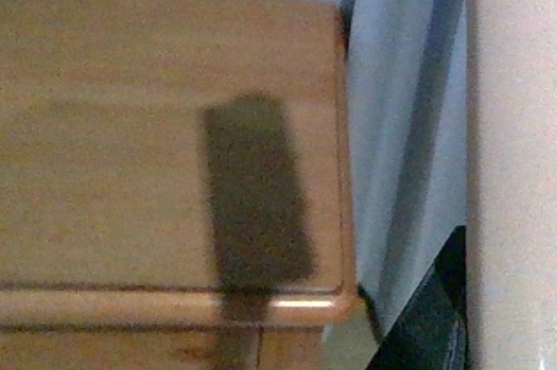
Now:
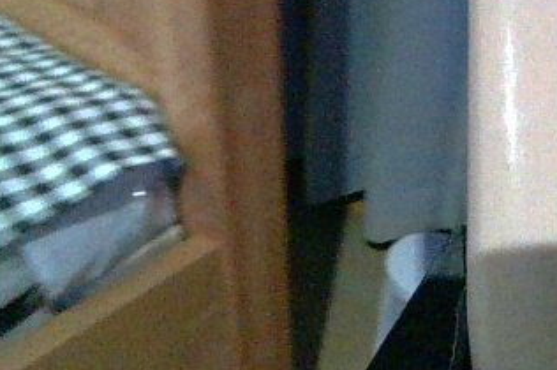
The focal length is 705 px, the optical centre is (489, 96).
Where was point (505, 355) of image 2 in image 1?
moved
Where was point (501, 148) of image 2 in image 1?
moved
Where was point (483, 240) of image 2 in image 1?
moved
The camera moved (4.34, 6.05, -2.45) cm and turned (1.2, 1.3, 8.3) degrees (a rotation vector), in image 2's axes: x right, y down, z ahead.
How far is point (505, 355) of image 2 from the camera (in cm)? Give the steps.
Match in image 1: it moved, so can't triangulate
Depth ≈ 7.4 cm
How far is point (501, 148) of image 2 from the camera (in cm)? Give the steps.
Match in image 1: it moved, so can't triangulate
Depth ≈ 8.4 cm
